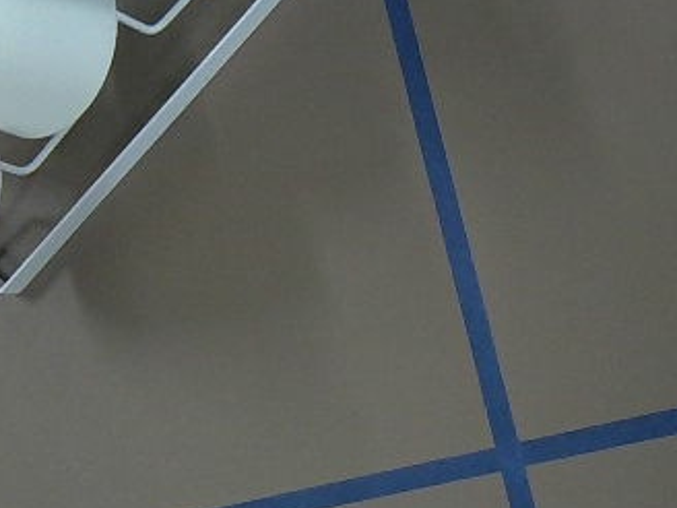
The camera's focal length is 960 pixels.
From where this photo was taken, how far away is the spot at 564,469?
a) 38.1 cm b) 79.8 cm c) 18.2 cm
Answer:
a) 38.1 cm
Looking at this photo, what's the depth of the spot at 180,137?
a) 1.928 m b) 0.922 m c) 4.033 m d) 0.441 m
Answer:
d) 0.441 m
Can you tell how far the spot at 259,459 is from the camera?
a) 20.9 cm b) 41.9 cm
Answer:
b) 41.9 cm
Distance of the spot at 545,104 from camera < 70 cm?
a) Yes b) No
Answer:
a) Yes
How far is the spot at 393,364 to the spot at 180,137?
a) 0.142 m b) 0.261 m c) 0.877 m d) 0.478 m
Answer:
a) 0.142 m
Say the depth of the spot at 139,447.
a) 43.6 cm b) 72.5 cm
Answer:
a) 43.6 cm
